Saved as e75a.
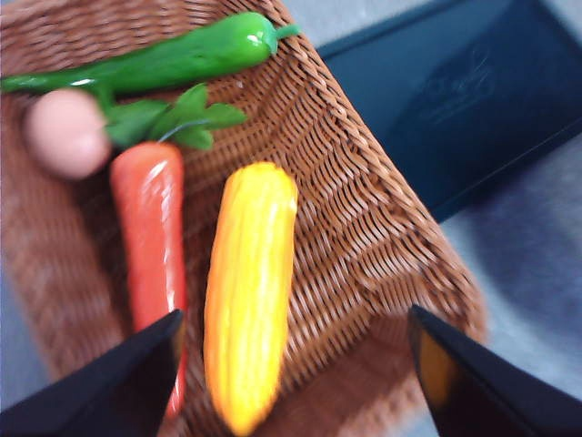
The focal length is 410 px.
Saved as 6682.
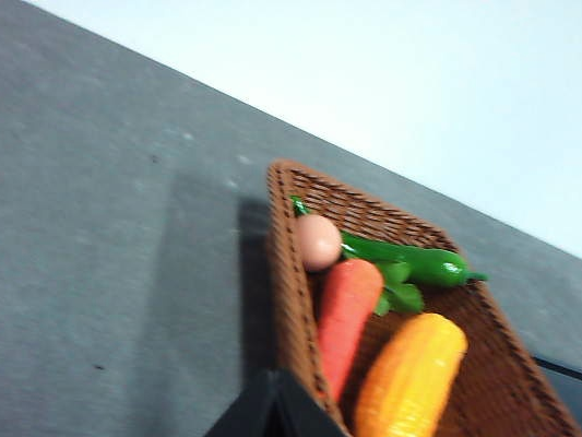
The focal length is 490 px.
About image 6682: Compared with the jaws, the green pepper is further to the right in the image.
